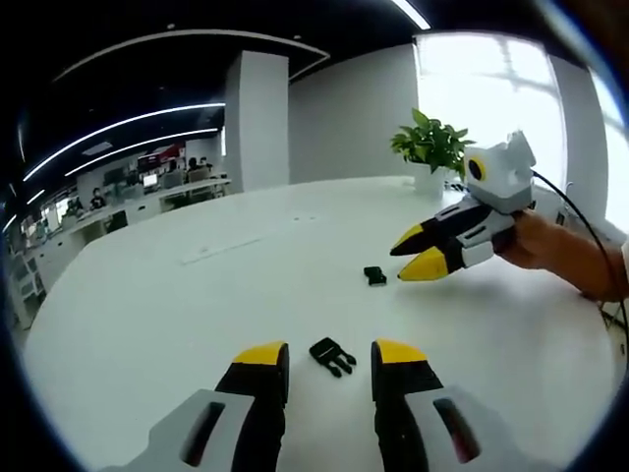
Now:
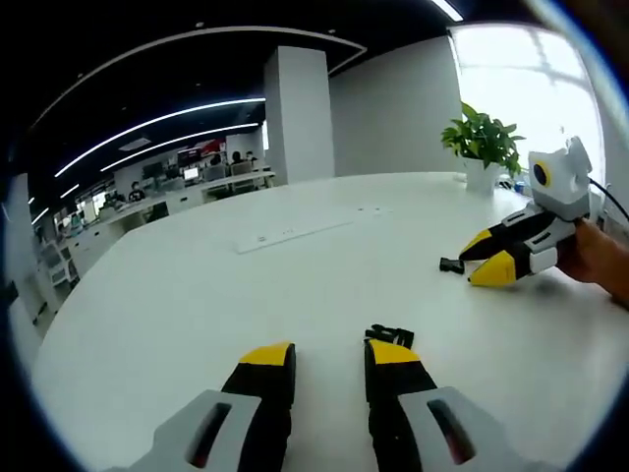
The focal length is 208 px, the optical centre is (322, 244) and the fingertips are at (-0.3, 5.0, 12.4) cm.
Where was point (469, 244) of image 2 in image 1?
[400, 240]
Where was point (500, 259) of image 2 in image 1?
[430, 255]
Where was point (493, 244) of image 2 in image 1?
[427, 239]
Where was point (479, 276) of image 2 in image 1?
[409, 272]
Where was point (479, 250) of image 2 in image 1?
[410, 245]
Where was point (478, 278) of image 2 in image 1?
[408, 274]
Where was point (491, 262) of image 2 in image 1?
[421, 257]
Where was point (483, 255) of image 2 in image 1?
[415, 249]
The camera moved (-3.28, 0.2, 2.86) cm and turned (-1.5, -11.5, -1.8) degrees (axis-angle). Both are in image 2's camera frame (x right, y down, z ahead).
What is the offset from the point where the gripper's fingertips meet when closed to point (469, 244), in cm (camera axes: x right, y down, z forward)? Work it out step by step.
In image 1: (400, 240)
Lens distortion: too large to triangulate
Estimated depth ≈ 19.2 cm
Right of the camera ≈ 16.5 cm
Down from the camera ≈ 0.0 cm
From the fingertips = (right, down, depth) − fingertips = (16.5, 0.0, 19.2) − (-0.3, 5.0, 12.4) = (16.8, -5.0, 6.8) cm
Between the fingers? no
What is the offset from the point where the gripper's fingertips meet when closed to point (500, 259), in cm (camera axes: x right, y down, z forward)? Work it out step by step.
In image 1: (430, 255)
Lens distortion: too large to triangulate
Estimated depth ≈ 13.4 cm
Right of the camera ≈ 15.9 cm
Down from the camera ≈ 1.3 cm
From the fingertips = (right, down, depth) − fingertips = (15.9, 1.3, 13.4) − (-0.3, 5.0, 12.4) = (16.2, -3.7, 1.0) cm
Between the fingers? no
